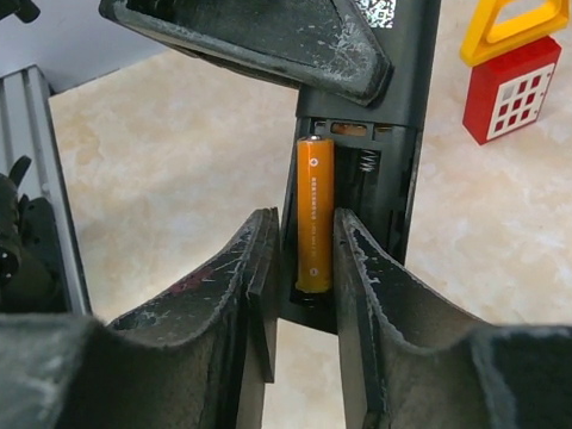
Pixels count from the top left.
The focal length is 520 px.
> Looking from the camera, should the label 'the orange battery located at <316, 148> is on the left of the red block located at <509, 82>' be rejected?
No.
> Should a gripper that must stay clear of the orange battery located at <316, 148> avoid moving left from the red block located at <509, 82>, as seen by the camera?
Yes.
